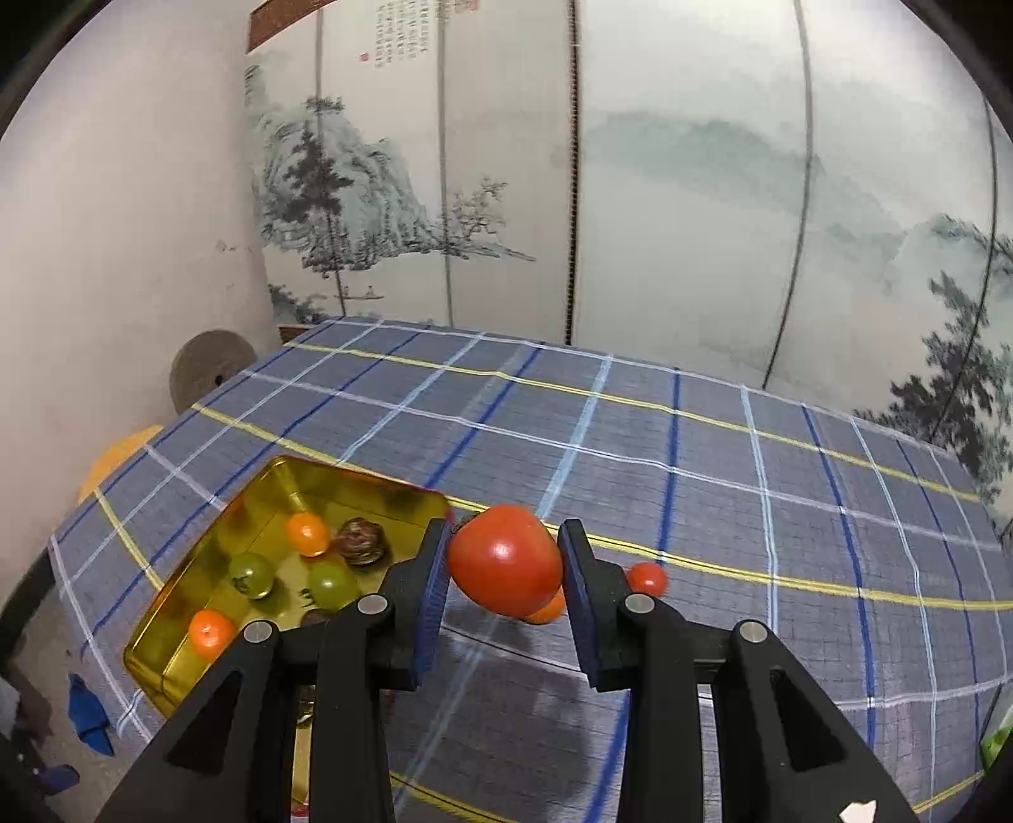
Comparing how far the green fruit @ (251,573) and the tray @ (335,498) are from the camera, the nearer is the green fruit.
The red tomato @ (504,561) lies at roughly 4 inches from the camera.
